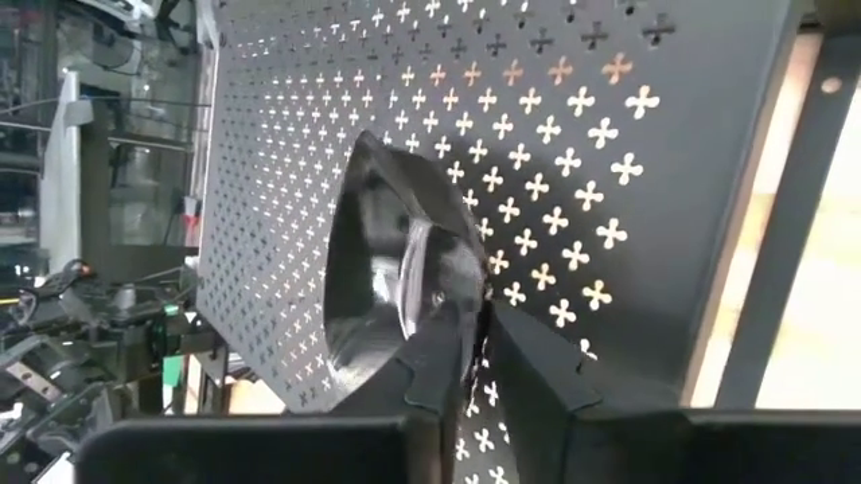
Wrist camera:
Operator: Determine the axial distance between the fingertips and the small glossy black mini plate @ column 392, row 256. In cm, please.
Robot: 2.4
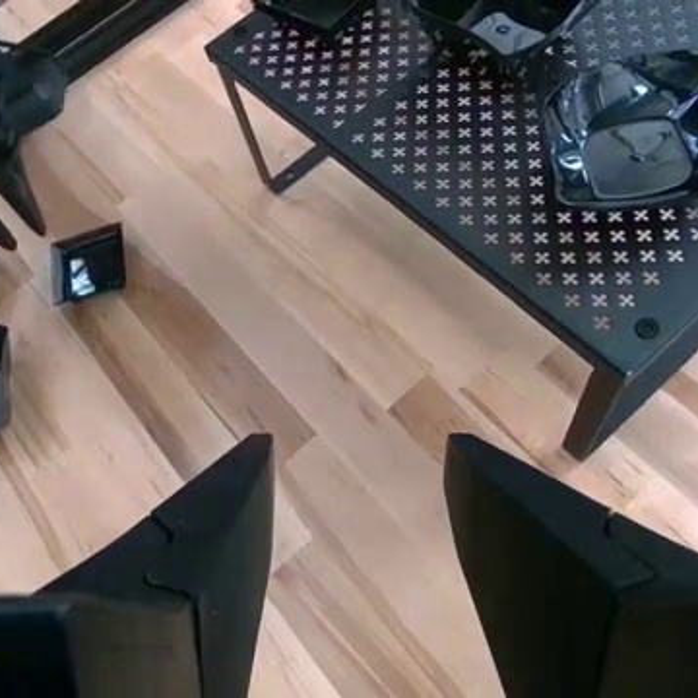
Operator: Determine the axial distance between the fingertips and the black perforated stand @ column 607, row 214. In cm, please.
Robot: 20.1
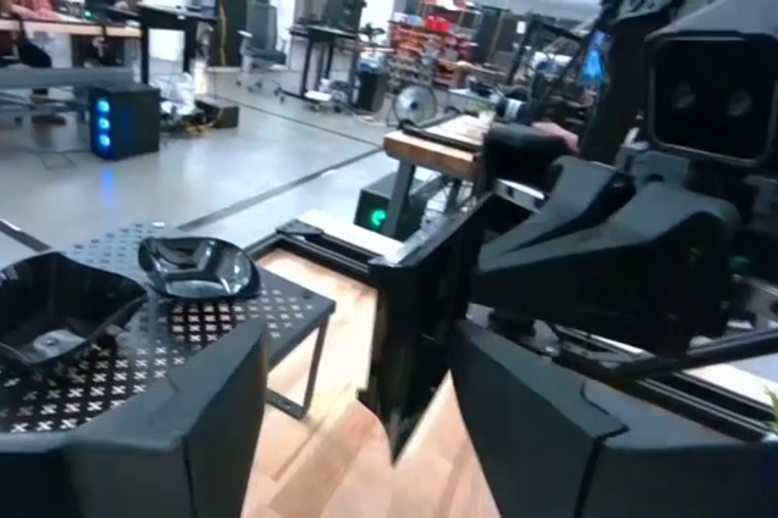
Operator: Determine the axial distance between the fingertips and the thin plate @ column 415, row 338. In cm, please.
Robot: 0.9
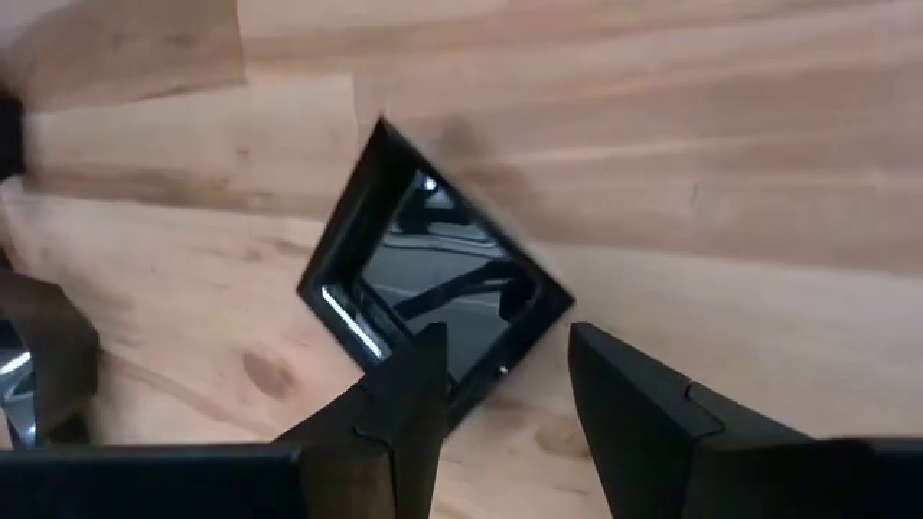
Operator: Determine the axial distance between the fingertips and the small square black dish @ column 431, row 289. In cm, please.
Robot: 2.4
